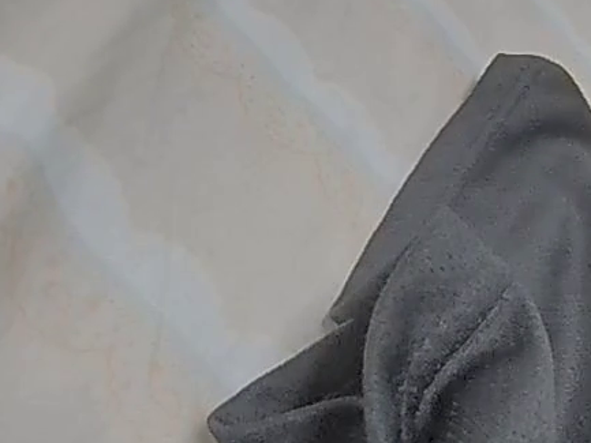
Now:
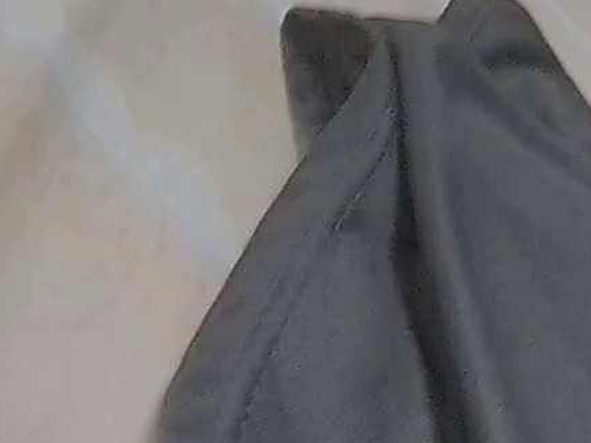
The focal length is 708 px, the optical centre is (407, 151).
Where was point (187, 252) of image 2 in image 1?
[184, 373]
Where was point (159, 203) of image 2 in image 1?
[154, 316]
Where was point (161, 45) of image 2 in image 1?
[165, 129]
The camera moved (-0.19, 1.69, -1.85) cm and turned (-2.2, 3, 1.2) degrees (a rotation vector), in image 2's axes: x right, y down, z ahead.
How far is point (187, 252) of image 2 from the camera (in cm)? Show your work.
In image 1: (184, 373)
Lens distortion: too large to triangulate
Estimated depth: about 14.7 cm
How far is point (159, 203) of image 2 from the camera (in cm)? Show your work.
In image 1: (154, 316)
Lens distortion: too large to triangulate
Estimated depth: about 14.9 cm
